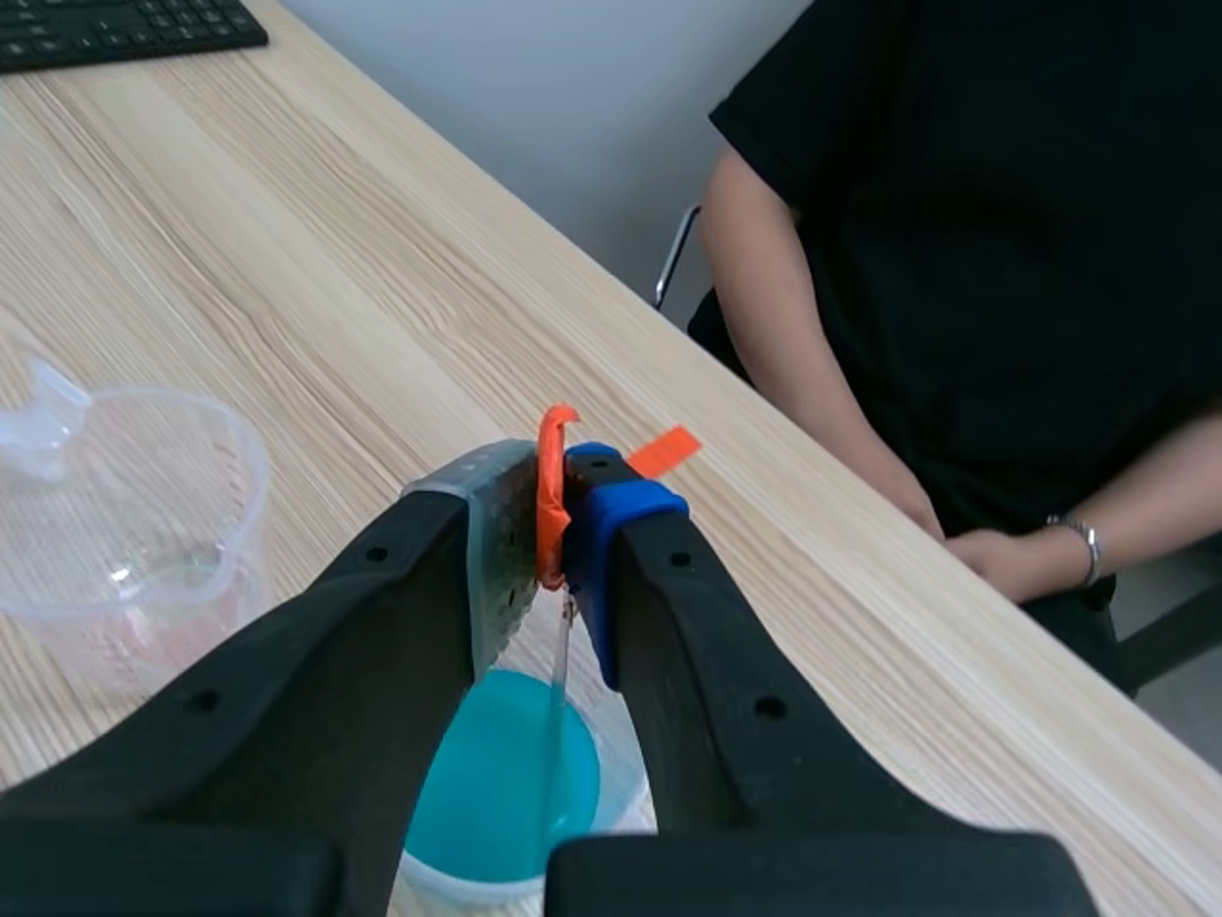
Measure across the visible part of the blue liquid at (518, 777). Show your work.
True span ≈ 6.4 cm
Edges: (475, 879), (549, 705)
Apparent span = √((549 − 475)² + (879 − 705)²) = 189 px
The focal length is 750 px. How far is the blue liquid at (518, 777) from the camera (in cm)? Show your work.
Depth = focal length × true span / apparent span = 750 × 6.4 / 189 = 25.4 cm
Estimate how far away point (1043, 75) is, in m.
0.489
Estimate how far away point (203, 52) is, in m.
0.576
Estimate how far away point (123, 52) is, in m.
0.540
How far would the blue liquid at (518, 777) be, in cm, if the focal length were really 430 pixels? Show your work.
Depth = focal length × true span / apparent span = 430 × 6.4 / 189 = 14.6 cm
